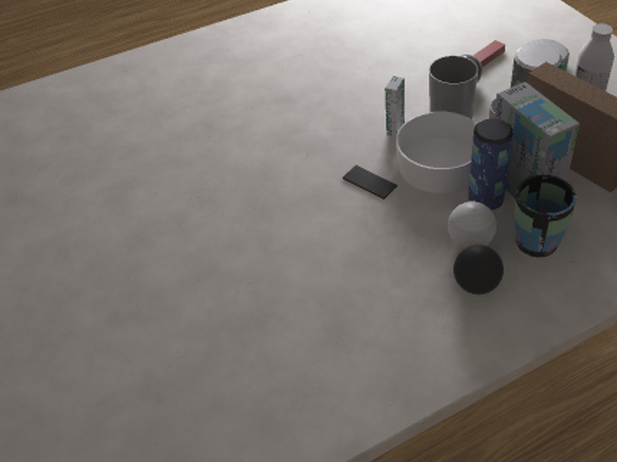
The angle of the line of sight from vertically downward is 44°.
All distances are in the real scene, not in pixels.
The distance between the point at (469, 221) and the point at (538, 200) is 11.2 cm.
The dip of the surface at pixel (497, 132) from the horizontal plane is 2°.
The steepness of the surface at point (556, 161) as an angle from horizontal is 90°.
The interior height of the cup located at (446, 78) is 9.8 cm.
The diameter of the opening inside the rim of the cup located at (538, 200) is 6.9 cm.
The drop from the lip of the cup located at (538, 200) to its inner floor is 9.1 cm.
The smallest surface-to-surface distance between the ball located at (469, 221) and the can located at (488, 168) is 3.0 cm.
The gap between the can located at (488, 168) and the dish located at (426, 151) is 0.9 cm.
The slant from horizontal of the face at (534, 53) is 0°.
